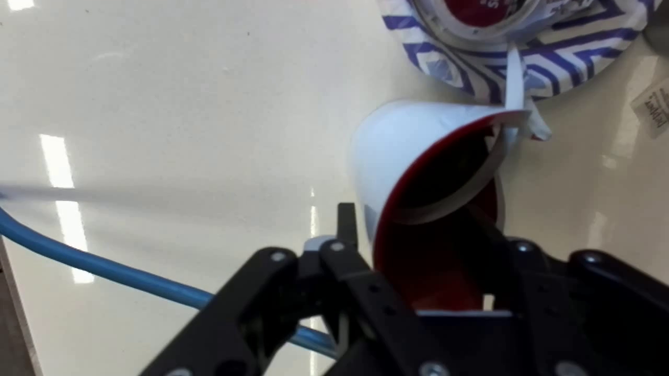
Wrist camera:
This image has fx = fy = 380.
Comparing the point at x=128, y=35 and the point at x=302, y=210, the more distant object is the point at x=302, y=210.
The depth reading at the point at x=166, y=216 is 22.6 cm.
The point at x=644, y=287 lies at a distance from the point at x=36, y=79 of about 26.5 cm.
